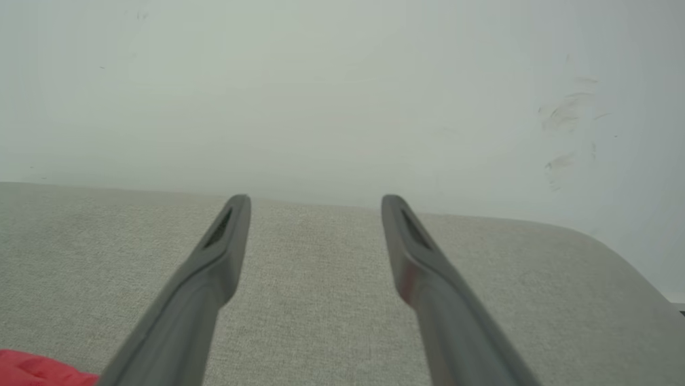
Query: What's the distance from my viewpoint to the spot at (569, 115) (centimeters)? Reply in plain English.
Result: It's roughly 58.3 centimetres from the lens.
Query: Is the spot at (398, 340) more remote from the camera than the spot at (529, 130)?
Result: No
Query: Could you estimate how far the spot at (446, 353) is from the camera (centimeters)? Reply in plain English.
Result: That's 6.7 centimetres.
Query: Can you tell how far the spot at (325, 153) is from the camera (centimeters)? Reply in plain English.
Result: That's 63.8 centimetres.
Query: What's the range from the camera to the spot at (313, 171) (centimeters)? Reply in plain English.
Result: About 65.7 centimetres from the camera.
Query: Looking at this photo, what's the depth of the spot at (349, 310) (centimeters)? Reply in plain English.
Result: Estimated at 30.0 centimetres.
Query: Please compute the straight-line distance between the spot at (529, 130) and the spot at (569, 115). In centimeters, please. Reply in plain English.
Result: About 6.6 centimetres.
